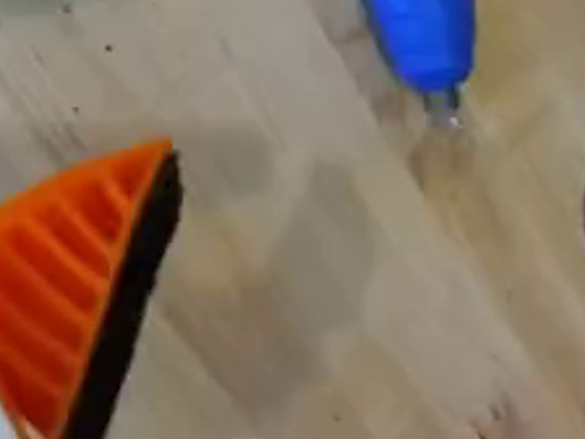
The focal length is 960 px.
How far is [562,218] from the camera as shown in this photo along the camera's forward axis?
1.701ft

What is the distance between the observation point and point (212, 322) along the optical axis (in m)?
0.46

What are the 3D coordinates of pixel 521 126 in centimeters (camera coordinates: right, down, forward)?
(12.2, -5.0, 50.2)

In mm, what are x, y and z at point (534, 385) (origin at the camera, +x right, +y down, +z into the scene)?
(133, 91, 525)

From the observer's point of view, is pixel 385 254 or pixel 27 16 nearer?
pixel 27 16

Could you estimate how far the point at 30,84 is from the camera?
0.41 m

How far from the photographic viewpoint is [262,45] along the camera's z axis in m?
0.45

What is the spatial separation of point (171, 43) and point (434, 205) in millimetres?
158

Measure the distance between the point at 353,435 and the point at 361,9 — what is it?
21.3 cm

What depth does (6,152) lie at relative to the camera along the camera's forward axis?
1.359ft

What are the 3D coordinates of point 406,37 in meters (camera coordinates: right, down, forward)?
(0.052, -0.084, 0.434)

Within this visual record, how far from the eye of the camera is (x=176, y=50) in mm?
434

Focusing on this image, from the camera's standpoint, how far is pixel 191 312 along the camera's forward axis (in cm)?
45.1

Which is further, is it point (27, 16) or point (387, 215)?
point (387, 215)

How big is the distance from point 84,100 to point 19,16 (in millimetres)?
44

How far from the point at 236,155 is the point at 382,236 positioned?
0.09 m

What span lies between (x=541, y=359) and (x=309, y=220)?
0.527 feet

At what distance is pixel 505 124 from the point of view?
49.9cm

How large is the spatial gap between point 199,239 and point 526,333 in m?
0.19

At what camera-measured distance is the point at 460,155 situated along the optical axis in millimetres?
492

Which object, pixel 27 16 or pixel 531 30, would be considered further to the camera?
pixel 531 30
